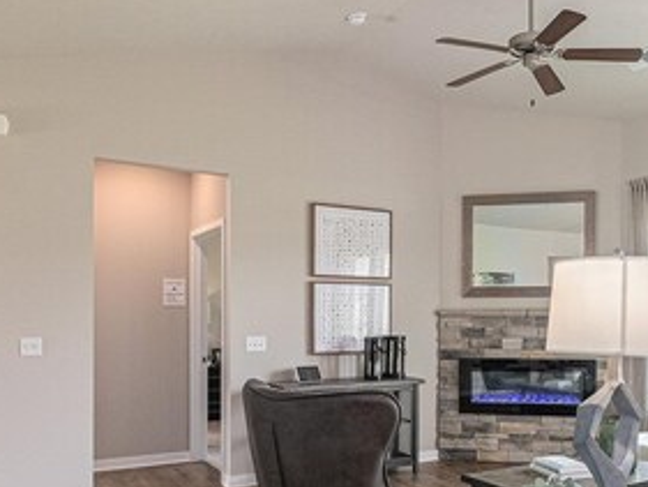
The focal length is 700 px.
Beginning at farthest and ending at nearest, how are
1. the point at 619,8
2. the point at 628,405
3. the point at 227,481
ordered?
the point at 227,481, the point at 619,8, the point at 628,405

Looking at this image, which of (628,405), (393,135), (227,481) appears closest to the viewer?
(628,405)

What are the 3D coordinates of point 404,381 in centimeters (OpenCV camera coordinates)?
(67, 114, 556)

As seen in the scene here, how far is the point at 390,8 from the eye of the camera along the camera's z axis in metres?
4.69

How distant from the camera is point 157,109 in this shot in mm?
5306

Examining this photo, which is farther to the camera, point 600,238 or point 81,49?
point 600,238

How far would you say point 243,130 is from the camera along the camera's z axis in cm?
557

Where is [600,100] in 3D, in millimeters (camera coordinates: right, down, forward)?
(2367, -1203, 5874)

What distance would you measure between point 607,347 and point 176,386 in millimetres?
4763

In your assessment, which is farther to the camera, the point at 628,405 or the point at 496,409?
the point at 496,409

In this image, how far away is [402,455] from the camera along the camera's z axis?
18.3 ft

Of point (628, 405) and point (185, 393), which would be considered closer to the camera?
point (628, 405)

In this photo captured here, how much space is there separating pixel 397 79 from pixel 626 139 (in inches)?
85.6

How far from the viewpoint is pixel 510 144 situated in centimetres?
640

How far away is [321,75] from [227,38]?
1.03 meters

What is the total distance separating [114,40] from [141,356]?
2.63m

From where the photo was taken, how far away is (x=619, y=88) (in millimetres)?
5573

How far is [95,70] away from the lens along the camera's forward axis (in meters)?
5.13

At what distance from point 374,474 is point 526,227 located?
4401 mm

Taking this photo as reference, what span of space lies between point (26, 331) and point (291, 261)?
6.34ft

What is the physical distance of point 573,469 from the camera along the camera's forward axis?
10.1 ft

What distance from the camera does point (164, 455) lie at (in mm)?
6173

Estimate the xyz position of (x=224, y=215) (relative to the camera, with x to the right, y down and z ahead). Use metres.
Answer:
(-0.73, -0.19, 5.55)
